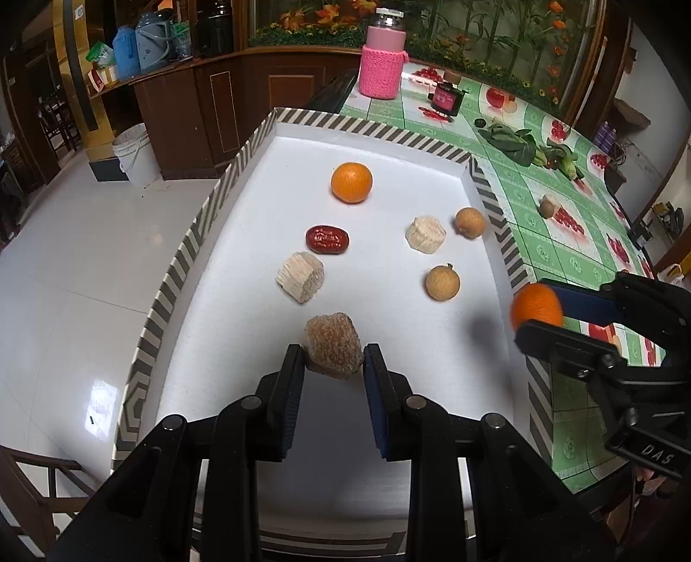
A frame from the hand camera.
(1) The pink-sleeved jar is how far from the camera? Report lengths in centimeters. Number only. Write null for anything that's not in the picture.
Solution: 34.2
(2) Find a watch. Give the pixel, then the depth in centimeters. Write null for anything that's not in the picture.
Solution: null
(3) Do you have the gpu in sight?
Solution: no
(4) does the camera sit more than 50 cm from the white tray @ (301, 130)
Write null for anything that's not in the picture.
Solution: no
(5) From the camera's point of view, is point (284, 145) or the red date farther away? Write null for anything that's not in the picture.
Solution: point (284, 145)
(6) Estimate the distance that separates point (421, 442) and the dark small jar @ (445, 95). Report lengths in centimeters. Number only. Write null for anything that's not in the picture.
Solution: 54.0
